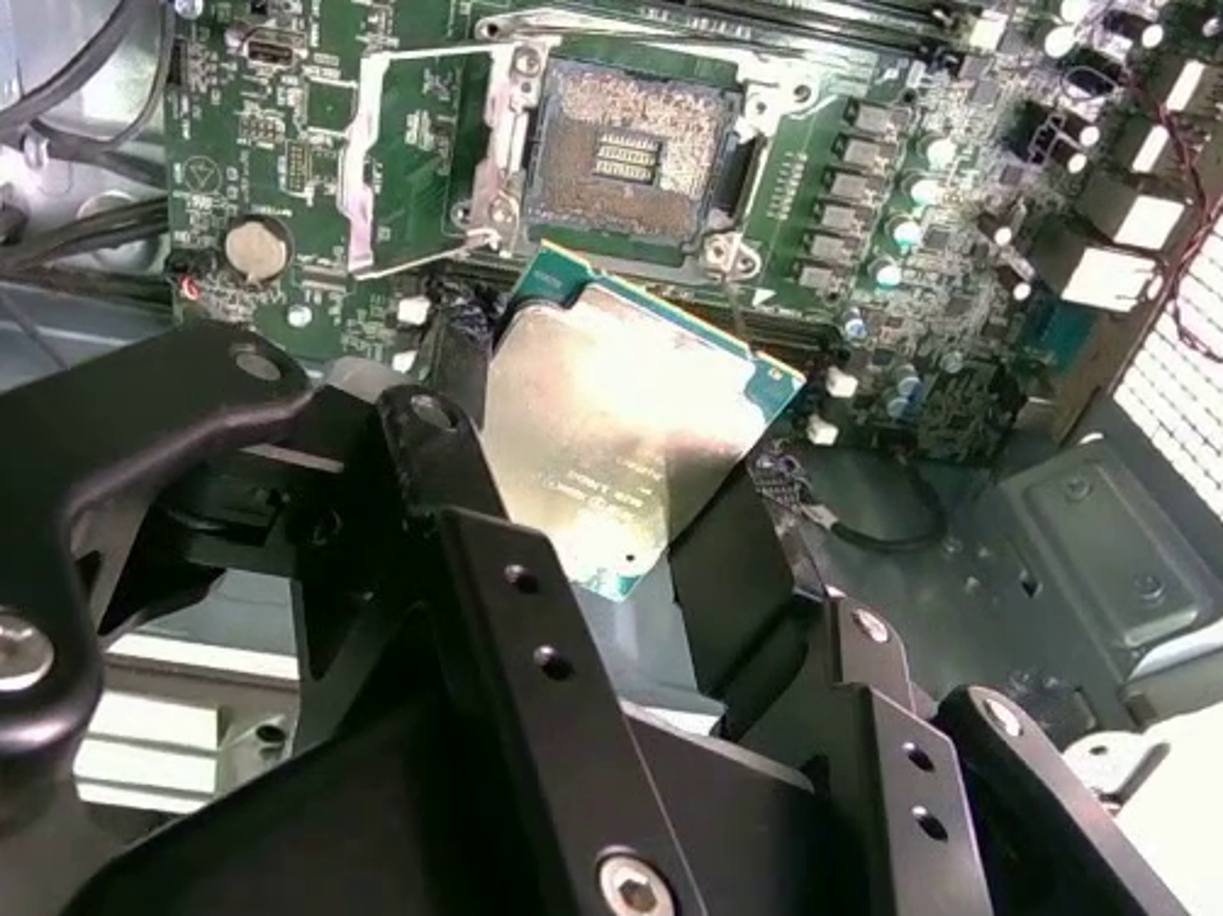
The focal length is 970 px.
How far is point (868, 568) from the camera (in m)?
0.310
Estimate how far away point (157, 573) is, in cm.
10.7
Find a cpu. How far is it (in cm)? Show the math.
Position in the image: (600, 420)
Endpoints: (487, 367), (711, 491)
Apparent size = sqrt((711 - 487)**2 + (491 - 367)**2) = 256 px
Physical size ~ 4.0 cm
Distance from the camera = focal length * physical size / apparent size = 970 * 4.0 / 256 = 15.2 cm
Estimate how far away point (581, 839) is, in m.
0.065
